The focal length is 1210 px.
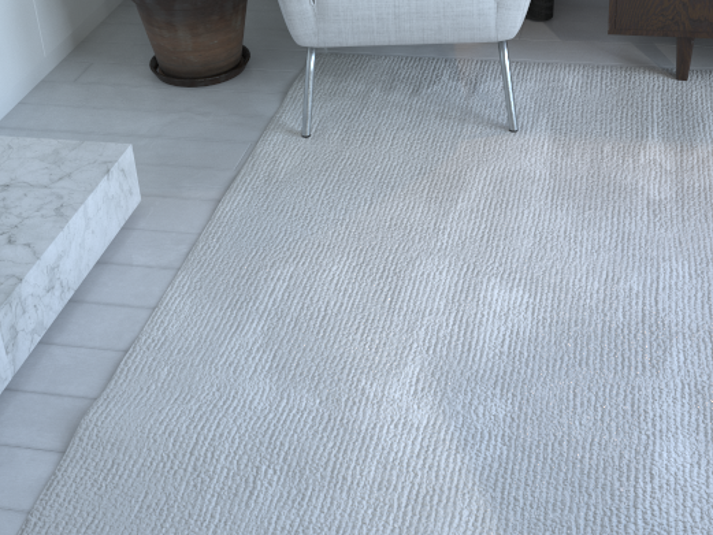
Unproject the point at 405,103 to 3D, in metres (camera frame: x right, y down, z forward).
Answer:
(0.12, -0.39, 2.86)

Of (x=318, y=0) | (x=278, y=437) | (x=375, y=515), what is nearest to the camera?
(x=375, y=515)

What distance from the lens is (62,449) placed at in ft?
6.36

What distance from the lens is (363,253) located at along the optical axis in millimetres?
2340

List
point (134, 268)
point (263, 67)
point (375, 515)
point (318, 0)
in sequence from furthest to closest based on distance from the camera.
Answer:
point (263, 67)
point (318, 0)
point (134, 268)
point (375, 515)

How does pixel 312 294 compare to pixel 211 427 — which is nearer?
pixel 211 427

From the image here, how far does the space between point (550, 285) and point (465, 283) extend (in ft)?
0.51

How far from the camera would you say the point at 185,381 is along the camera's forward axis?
205 centimetres

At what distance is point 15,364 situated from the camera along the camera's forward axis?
2070 millimetres

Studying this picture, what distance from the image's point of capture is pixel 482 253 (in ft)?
7.58

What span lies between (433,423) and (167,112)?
129 cm

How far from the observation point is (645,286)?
219cm

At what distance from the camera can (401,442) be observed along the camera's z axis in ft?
6.22

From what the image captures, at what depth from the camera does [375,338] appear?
6.93ft

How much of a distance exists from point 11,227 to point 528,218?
3.24 feet

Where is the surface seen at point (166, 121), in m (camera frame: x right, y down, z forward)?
(-0.45, -0.35, 2.87)

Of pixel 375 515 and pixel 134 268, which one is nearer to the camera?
pixel 375 515

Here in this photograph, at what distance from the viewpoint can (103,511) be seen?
1817mm

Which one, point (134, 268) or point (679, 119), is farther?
point (679, 119)

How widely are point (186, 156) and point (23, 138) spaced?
0.37m

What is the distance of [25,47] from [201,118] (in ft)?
1.64

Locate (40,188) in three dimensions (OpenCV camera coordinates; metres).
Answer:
(-0.60, -0.15, 2.32)

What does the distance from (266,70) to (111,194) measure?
2.69ft
